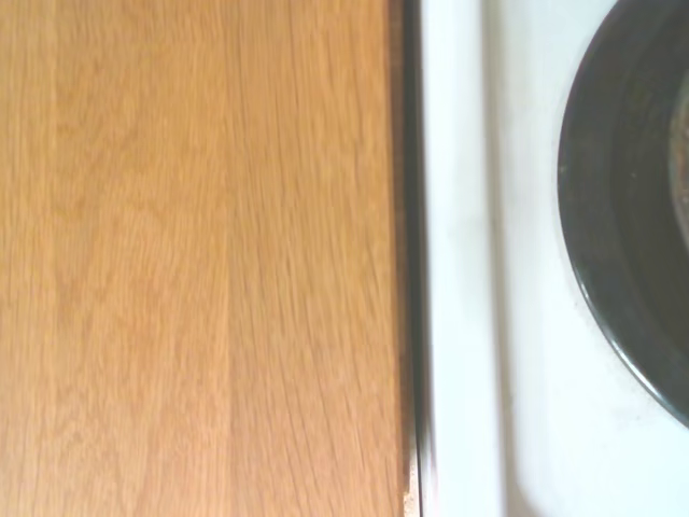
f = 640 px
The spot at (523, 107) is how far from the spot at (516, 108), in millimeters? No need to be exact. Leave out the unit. 3
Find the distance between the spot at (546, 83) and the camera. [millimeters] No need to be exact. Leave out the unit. 240
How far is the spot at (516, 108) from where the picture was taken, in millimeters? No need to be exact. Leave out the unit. 241
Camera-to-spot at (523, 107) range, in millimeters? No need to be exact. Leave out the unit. 241
